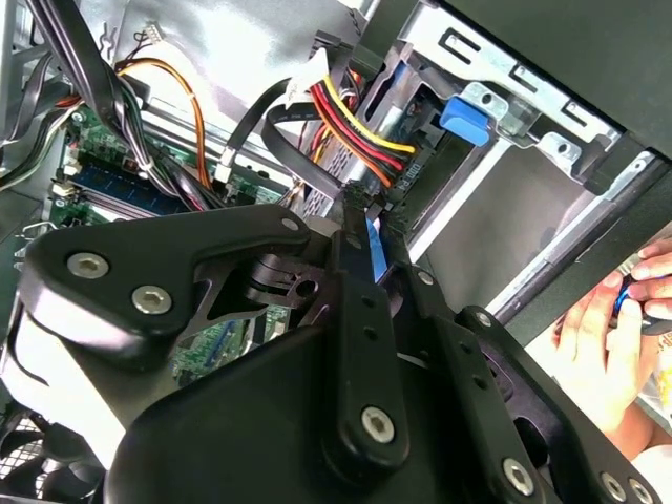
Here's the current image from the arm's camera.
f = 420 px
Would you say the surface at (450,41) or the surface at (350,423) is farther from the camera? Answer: surface at (450,41)
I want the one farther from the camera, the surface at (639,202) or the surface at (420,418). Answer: surface at (639,202)
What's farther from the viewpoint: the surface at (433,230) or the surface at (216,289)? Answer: surface at (433,230)
